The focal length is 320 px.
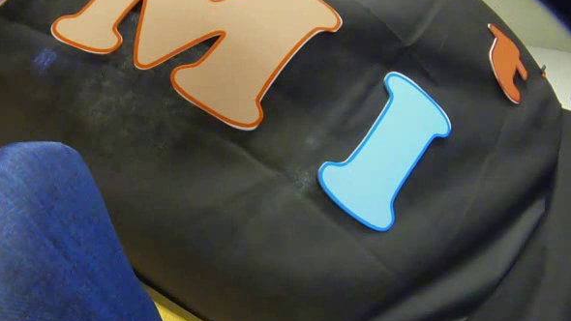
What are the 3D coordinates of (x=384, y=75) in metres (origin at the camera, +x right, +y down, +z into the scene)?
(0.185, -0.178, 0.524)

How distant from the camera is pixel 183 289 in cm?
49.3

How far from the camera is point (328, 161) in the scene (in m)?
0.50

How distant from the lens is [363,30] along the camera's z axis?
510mm

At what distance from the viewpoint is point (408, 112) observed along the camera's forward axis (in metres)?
0.54

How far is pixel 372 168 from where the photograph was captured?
51.7cm

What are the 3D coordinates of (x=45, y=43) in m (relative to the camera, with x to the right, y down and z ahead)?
(-0.355, -0.258, 0.372)

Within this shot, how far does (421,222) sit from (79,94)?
0.65 m

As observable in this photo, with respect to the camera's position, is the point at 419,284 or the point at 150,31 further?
the point at 419,284

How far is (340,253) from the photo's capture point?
516mm

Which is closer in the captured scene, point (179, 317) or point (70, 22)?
point (70, 22)

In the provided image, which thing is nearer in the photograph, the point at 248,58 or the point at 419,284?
the point at 248,58

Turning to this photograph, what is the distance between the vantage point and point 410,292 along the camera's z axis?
565mm

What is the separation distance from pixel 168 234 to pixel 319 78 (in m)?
0.38

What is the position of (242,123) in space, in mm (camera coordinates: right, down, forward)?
(-61, -63, 460)

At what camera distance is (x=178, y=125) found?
1.446 ft

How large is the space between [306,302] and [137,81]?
514mm

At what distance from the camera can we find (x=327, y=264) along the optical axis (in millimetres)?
514

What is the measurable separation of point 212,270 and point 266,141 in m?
0.26

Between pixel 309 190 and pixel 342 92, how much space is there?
0.19 meters

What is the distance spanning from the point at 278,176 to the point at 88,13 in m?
0.43
